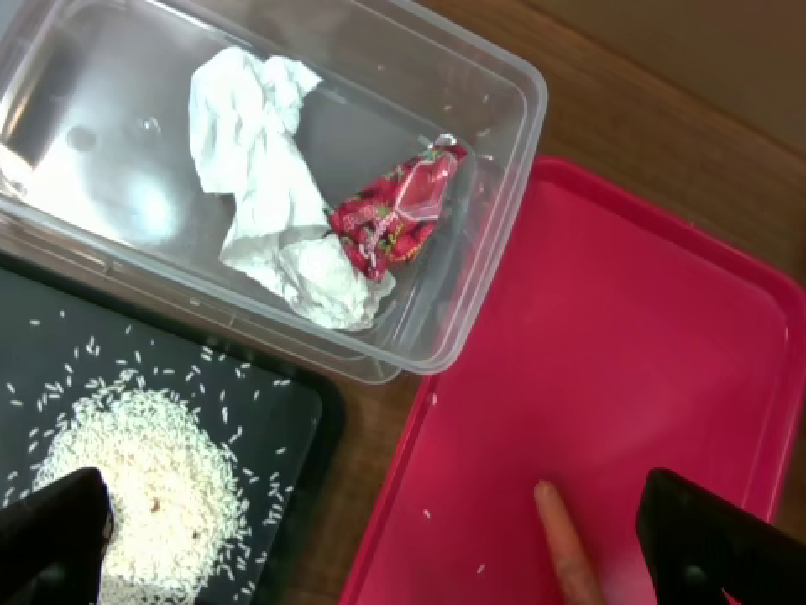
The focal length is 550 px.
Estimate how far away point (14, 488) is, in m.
0.32
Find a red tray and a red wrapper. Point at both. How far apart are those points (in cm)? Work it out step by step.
Red tray: pixel (630, 370), depth ~ 41.5 cm
Red wrapper: pixel (383, 224), depth ~ 35.3 cm
Gap in the image plane ~ 21.5 cm
Depth gap = 41.5 - 35.3 = 6.2 cm
Total distance = sqrt(gap in the image plane**2 + depth gap**2) = sqrt(21.5**2 + 6.2**2) = 22.4 cm
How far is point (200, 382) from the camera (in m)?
0.35
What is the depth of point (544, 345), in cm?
40.2
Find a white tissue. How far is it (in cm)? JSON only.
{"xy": [249, 93], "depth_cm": 33.4}
